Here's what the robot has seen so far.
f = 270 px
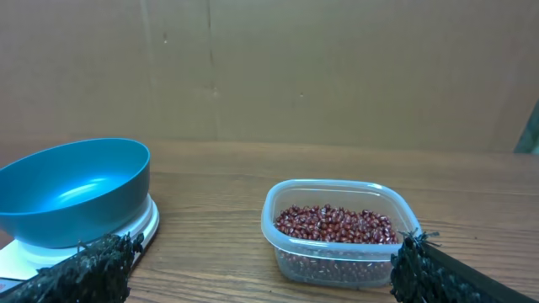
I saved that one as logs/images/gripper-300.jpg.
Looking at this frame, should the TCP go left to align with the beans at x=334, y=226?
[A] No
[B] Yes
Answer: [A] No
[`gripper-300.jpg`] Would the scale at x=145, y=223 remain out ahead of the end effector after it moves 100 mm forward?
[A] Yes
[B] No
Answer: [A] Yes
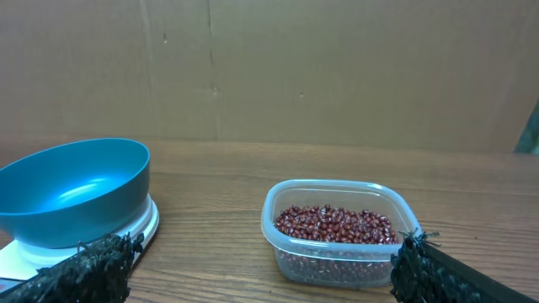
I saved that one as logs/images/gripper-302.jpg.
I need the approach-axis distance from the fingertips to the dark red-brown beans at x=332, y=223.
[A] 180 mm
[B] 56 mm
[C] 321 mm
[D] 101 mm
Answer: [A] 180 mm
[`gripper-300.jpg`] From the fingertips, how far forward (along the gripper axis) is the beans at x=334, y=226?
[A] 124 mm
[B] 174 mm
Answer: [B] 174 mm
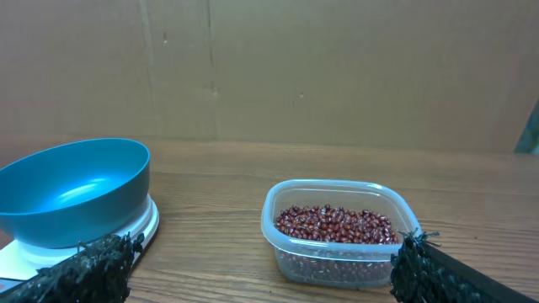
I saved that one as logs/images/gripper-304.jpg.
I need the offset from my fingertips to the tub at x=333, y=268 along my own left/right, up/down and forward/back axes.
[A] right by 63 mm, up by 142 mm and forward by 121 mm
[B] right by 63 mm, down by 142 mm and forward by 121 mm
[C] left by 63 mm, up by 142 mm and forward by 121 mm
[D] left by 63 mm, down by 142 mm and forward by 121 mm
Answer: [B] right by 63 mm, down by 142 mm and forward by 121 mm
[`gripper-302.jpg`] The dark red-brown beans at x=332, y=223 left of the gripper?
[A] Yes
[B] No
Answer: [B] No
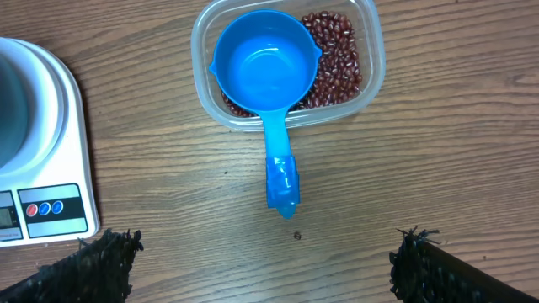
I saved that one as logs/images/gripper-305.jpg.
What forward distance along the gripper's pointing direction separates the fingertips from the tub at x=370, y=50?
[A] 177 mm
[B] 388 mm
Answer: [A] 177 mm
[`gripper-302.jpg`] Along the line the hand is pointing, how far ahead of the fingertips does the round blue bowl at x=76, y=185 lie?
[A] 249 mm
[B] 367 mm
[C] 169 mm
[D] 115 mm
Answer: [A] 249 mm
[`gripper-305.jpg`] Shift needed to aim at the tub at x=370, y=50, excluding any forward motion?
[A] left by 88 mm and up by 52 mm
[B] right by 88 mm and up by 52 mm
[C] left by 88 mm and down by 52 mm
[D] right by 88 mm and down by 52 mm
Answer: [B] right by 88 mm and up by 52 mm
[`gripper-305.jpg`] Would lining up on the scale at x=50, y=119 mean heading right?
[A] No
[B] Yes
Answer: [A] No
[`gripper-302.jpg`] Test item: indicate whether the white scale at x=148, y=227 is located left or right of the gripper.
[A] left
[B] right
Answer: [A] left
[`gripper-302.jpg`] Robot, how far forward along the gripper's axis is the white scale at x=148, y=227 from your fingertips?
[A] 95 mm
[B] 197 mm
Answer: [B] 197 mm
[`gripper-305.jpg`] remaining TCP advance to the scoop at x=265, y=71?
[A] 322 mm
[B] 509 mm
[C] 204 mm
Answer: [C] 204 mm
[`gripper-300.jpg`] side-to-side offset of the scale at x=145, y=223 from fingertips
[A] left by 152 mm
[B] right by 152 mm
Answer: [A] left by 152 mm
